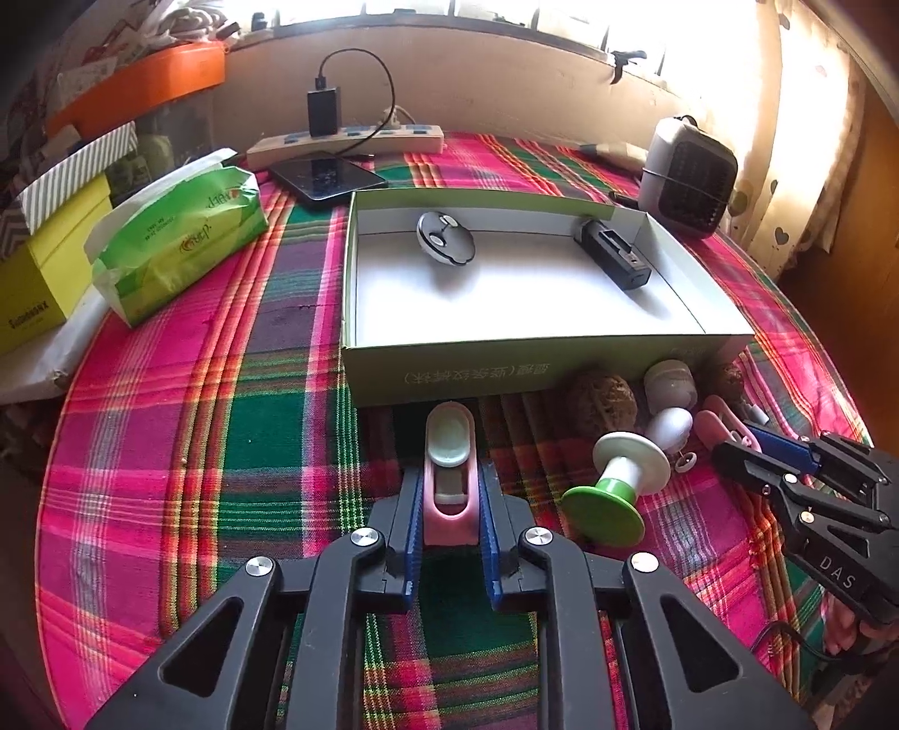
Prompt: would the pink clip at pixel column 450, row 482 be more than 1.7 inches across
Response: no

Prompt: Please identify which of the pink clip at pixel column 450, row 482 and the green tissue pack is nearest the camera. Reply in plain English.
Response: The pink clip is closer to the camera.

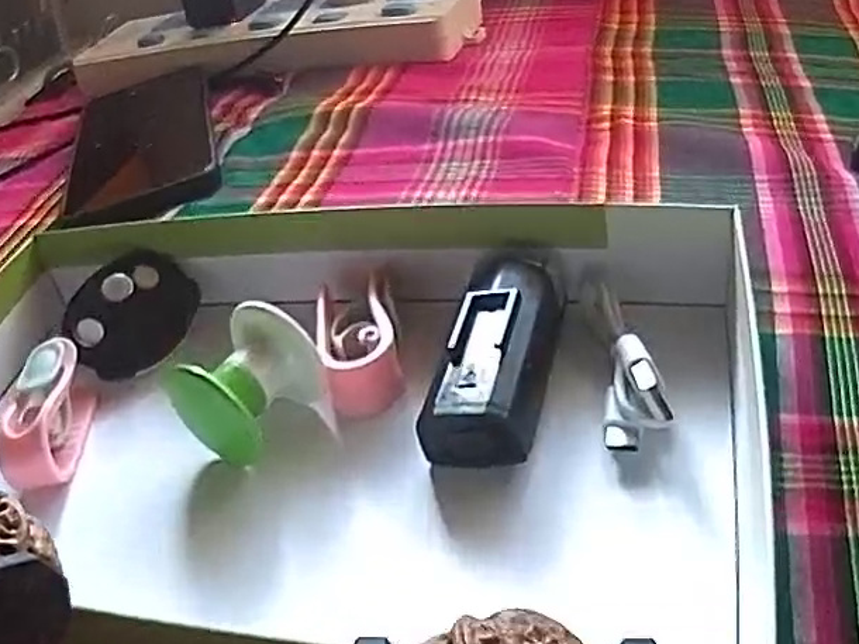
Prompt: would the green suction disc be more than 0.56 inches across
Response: yes

